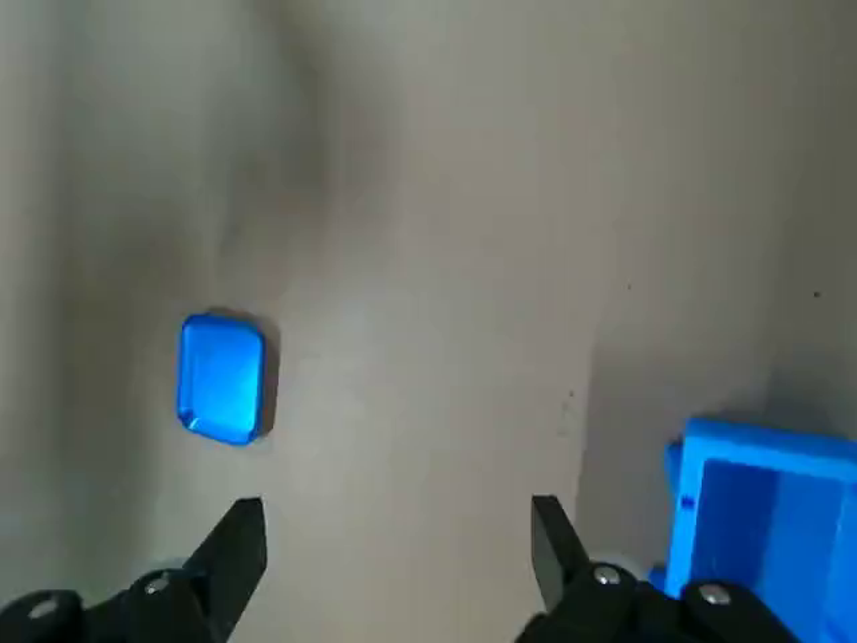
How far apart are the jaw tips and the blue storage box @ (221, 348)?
Roughly 13.5 inches.
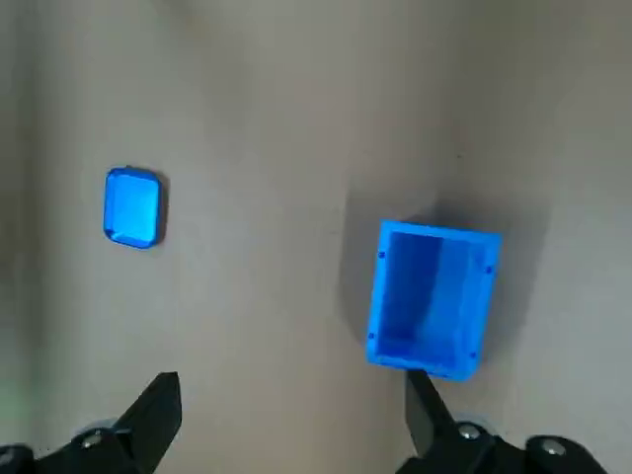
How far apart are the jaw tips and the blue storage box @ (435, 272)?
Roughly 13.0 inches.
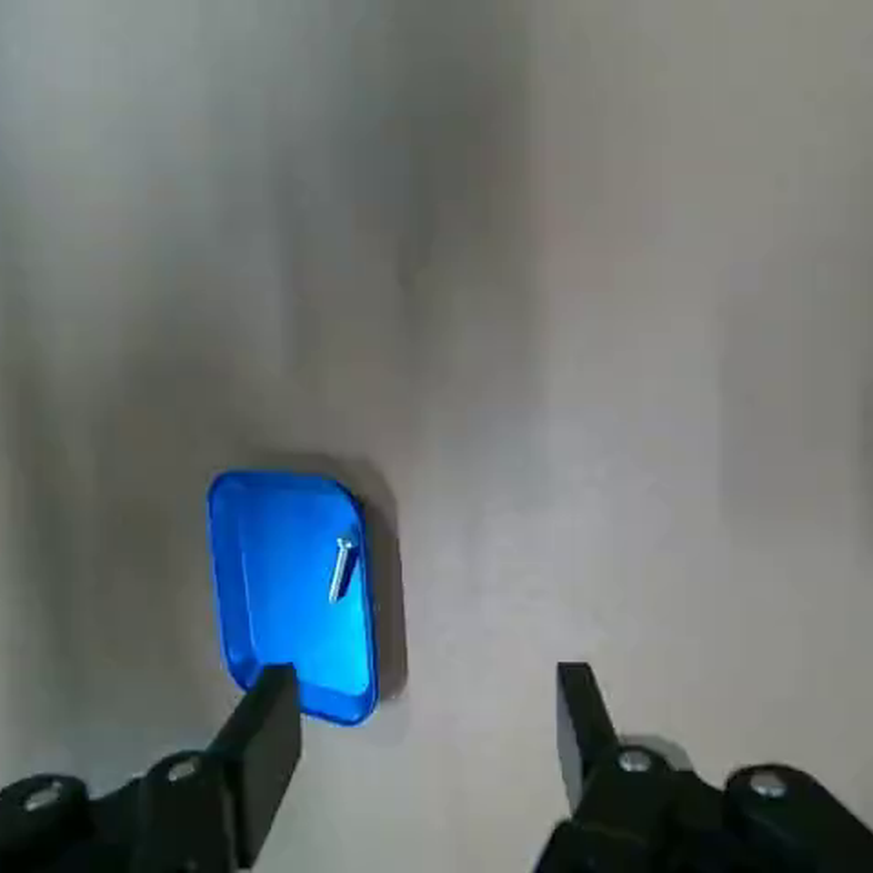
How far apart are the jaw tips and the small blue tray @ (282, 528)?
Roughly 6.8 inches.
